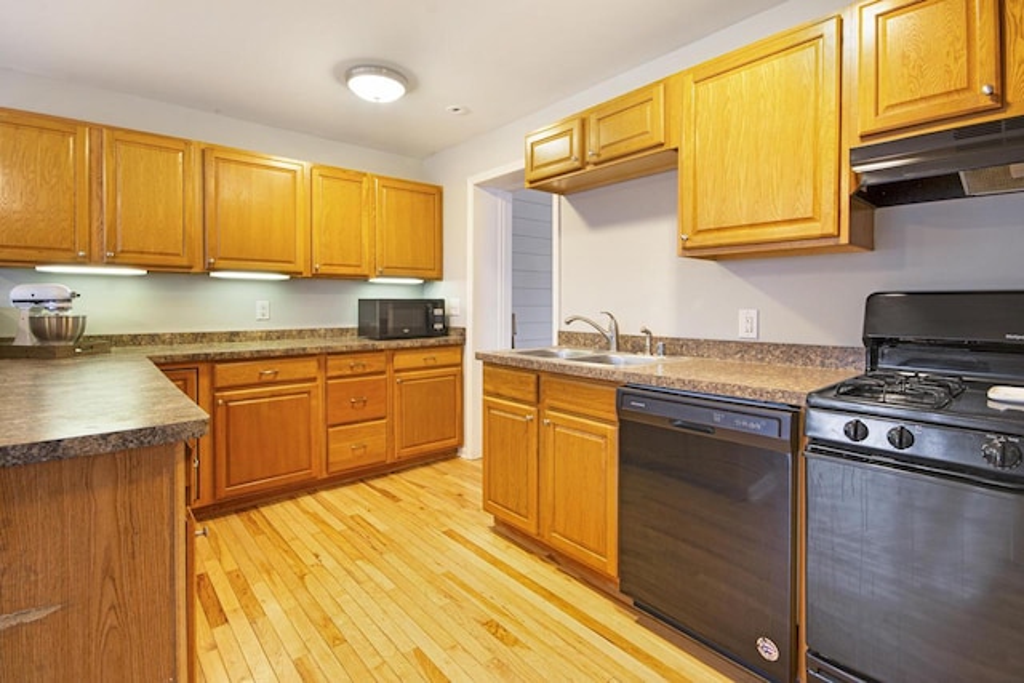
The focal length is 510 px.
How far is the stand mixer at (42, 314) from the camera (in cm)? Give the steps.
Opposite edges: (18, 316), (85, 316)
Physical size ≈ 31.4 cm
Size in the image = 85 - 18 = 67 px
Depth = focal length * physical size / size in the image = 510 * 31.4 / 67 = 239.0 cm
